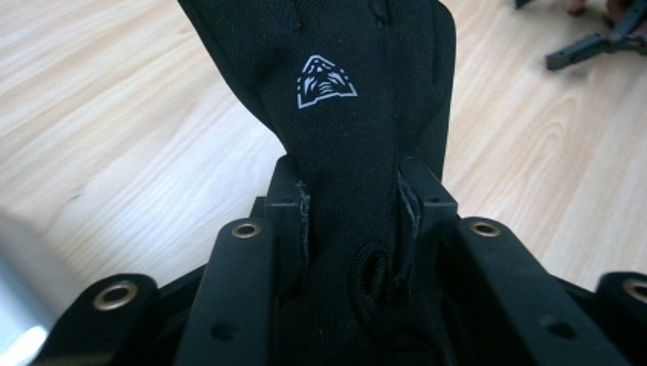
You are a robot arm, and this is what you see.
Prompt: At which pixel can you see a small white logo, and how far away, in millimeters? If something is missing from the image, reply "missing".
Response: <324, 81>, 96 millimeters

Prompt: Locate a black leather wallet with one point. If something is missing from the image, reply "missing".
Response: missing

Prompt: Say the depth of point <481, 17>. (in millimeters)
Response: 349 millimeters

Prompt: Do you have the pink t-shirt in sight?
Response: Nope

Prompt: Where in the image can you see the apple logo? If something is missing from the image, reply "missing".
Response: missing

Prompt: Check whether the distance from the camera to the black glove seen at <359, 130> is below 50 millimeters. If something is missing from the image, reply "missing".
Response: Nope

